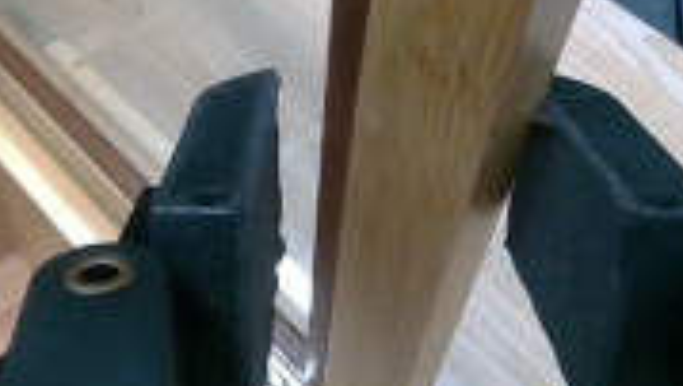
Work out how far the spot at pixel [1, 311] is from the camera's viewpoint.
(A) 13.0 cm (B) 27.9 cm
(B)
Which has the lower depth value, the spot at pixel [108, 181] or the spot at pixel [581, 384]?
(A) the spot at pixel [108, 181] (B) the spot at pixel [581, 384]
(B)
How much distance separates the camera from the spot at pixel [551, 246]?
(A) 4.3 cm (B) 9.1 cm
(B)
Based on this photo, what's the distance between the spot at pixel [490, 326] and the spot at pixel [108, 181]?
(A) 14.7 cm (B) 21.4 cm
(A)
